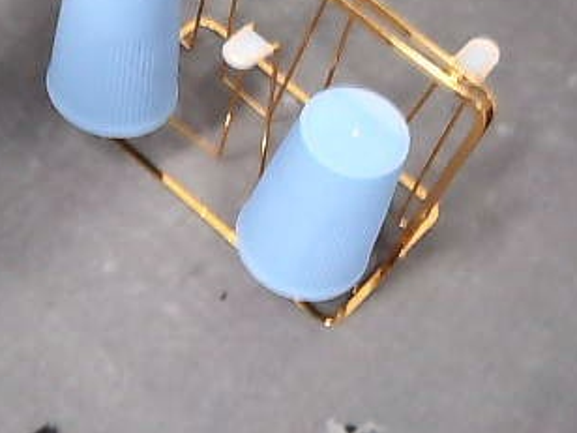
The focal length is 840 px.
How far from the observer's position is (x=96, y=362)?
48.5cm

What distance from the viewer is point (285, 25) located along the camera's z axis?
65.2 cm

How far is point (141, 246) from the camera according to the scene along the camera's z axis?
0.530 meters

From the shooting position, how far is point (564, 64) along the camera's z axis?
0.690 metres

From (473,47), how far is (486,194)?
157 millimetres

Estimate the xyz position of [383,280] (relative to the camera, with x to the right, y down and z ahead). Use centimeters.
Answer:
(6.2, 4.2, 55.7)

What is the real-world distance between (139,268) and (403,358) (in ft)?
0.574

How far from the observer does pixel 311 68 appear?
63.4 centimetres

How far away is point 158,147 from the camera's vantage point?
0.571m

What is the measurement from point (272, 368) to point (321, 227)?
0.113 metres

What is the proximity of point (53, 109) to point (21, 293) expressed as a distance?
0.453 ft

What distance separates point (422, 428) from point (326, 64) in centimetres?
27.6

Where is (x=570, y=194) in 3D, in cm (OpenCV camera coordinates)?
(19.9, -1.5, 62.7)

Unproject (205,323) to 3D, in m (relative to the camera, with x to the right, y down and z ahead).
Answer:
(-0.051, 0.066, 0.514)

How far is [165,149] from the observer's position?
0.572 m

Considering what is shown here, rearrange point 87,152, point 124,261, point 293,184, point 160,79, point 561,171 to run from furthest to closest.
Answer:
point 561,171, point 87,152, point 124,261, point 160,79, point 293,184

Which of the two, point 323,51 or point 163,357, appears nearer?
point 163,357

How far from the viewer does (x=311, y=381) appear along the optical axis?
20.09 inches

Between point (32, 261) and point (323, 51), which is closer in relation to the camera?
point (32, 261)

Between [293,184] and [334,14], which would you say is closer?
[293,184]

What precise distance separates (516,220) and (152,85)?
27.4 centimetres

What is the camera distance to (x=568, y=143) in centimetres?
65.0

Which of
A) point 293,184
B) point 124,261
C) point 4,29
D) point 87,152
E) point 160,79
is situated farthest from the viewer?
point 4,29
